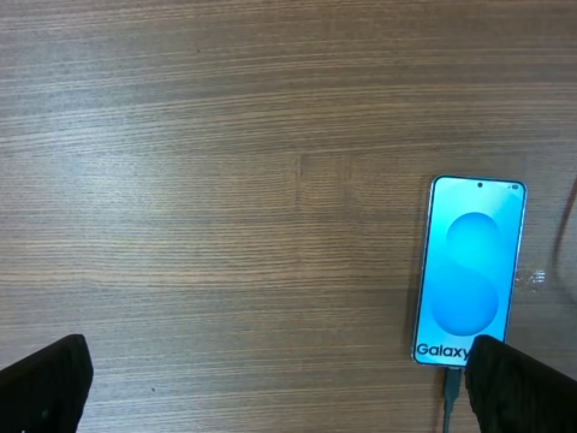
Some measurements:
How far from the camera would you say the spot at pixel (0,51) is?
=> 11.0 inches
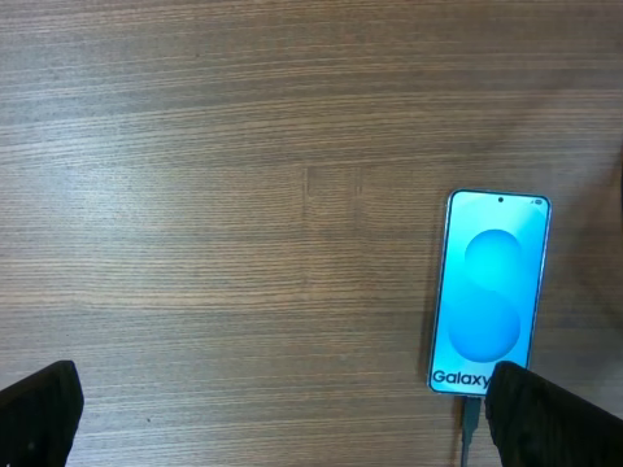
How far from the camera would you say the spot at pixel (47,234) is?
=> 11.2 inches
